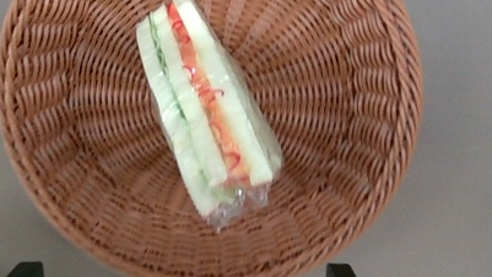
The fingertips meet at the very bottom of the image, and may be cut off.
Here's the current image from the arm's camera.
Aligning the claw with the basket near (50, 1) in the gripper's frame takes 10 centimeters left and 10 centimeters up.
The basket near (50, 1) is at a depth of 32 centimeters.
